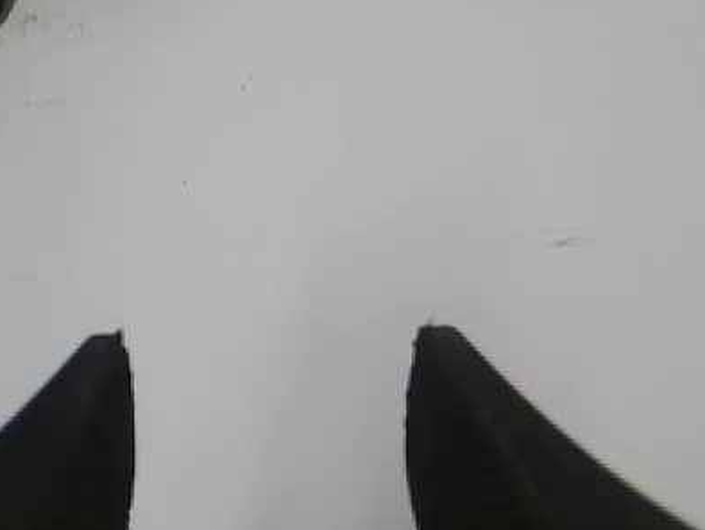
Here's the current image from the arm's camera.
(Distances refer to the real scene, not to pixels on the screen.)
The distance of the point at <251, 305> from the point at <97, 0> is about 19.8 cm.
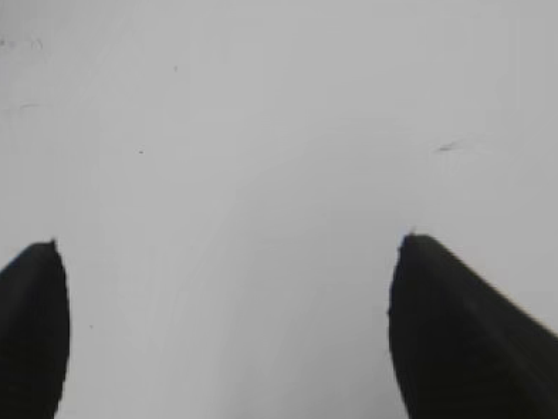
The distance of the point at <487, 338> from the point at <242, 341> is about 26.9 cm.
